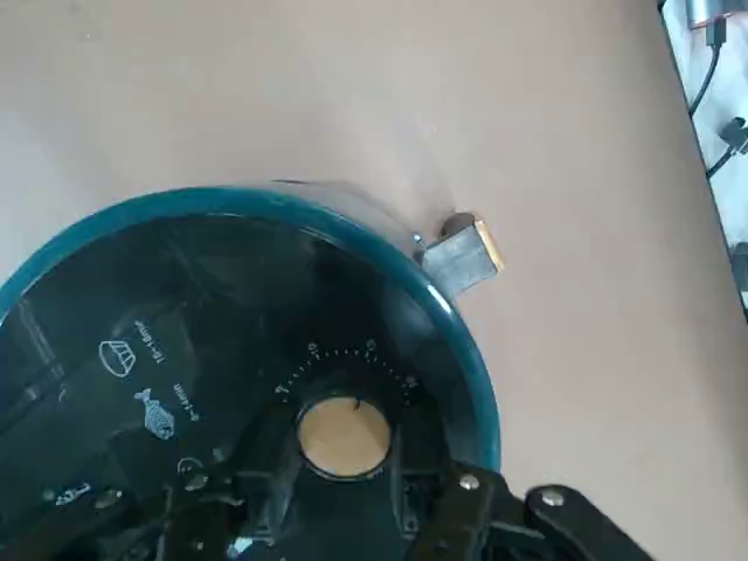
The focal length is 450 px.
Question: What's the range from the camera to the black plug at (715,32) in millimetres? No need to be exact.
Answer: approx. 390 millimetres

